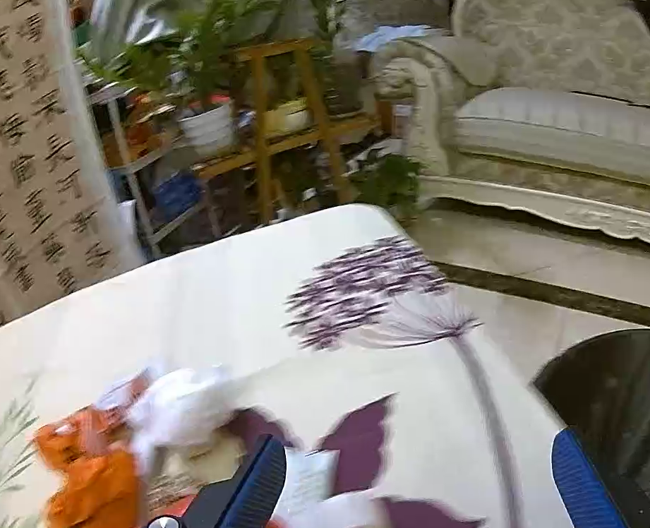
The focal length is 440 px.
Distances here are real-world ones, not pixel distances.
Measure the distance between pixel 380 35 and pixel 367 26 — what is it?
1.110 ft

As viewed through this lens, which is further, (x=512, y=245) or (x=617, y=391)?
(x=512, y=245)

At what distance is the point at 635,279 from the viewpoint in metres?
1.16

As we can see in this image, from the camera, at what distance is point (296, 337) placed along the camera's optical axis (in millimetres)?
264

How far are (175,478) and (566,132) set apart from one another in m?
1.42

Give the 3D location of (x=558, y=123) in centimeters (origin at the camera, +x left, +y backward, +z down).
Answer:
(-73.2, -122.1, -49.2)

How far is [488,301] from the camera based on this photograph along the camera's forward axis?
1214 mm

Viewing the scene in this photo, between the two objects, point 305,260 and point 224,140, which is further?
point 224,140

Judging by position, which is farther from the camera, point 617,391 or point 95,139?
point 95,139

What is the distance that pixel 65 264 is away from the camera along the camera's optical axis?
91.3 cm

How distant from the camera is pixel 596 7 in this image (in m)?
1.42

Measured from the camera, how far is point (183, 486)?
18.0 centimetres

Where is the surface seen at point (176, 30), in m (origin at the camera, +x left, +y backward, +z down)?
(0.474, -1.109, -0.699)

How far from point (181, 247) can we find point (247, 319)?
4.202 feet

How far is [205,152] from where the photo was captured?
1.15 metres

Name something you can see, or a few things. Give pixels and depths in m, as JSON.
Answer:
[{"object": "flowered tablecloth", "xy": [243, 306], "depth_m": 0.305}, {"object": "orange wrapper", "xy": [91, 481], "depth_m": 0.153}]

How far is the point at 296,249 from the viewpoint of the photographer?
35.9 centimetres

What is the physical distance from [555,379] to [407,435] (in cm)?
17.4
